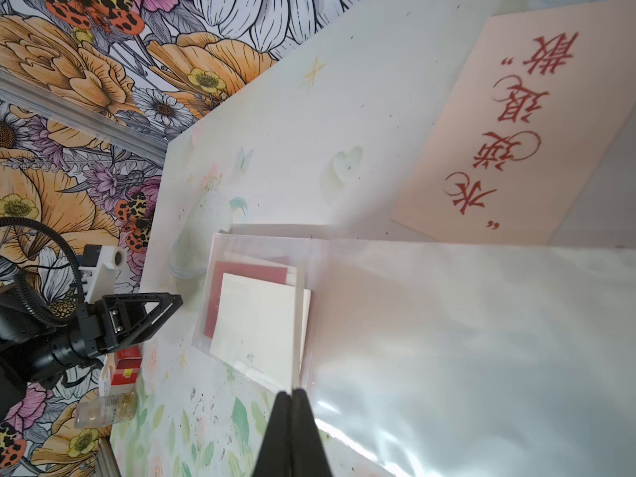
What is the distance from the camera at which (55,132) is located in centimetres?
54.7

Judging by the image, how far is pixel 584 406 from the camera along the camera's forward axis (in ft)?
0.453

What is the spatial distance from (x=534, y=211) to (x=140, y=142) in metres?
0.799

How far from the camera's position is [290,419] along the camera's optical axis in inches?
2.98

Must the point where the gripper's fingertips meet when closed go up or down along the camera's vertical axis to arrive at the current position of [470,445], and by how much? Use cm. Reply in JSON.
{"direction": "down", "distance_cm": 5.7}

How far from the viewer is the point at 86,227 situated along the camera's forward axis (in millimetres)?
588

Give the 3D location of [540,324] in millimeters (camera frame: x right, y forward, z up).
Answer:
(117, 154, -43)

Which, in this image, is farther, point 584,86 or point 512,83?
point 512,83

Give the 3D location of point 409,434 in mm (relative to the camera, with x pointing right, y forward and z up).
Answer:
(59, 180, -121)

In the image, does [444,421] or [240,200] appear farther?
[240,200]

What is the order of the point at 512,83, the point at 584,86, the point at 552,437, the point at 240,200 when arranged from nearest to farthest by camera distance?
the point at 552,437
the point at 584,86
the point at 512,83
the point at 240,200

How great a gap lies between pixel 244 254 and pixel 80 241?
0.539 metres

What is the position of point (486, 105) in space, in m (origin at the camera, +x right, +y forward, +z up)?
(0.112, 0.197, 0.083)

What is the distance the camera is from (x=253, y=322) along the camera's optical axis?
0.915ft

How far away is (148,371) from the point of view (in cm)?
48.7

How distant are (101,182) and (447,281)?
77.6 cm

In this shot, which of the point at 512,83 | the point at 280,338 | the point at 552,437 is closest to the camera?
the point at 552,437

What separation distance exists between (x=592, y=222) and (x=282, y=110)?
0.315m

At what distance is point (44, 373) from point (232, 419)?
0.259 metres

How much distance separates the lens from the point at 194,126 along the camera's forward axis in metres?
0.563

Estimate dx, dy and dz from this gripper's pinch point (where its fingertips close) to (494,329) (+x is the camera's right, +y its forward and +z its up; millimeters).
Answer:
(111, 73, 5)

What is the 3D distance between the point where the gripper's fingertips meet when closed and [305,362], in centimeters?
16.1

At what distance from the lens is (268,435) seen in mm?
69

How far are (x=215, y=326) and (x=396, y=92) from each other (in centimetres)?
31.2

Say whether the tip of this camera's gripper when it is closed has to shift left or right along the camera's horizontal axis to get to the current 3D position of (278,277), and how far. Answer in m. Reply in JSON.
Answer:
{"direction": "left", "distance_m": 0.033}

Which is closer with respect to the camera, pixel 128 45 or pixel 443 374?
pixel 443 374

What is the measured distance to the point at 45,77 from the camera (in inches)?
18.76
